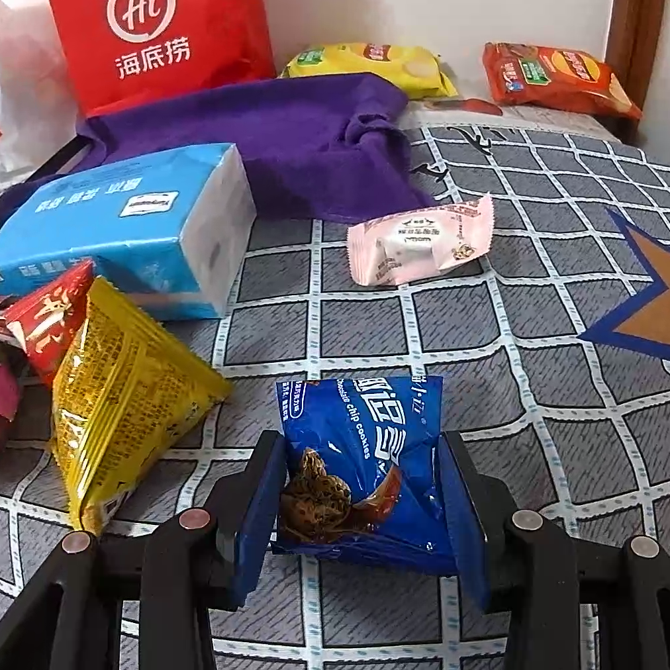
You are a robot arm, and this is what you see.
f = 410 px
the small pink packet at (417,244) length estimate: 7.1cm
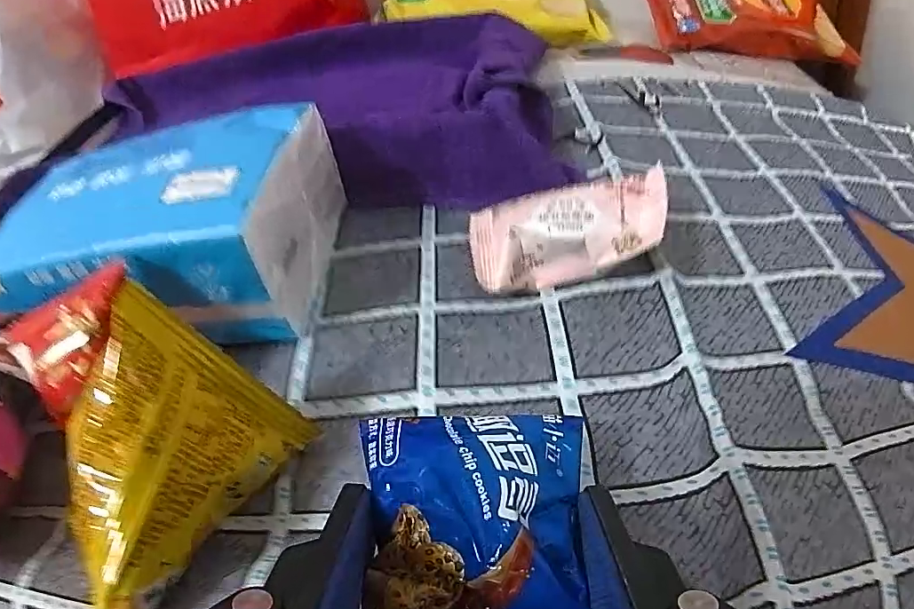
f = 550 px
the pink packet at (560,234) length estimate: 7.1cm
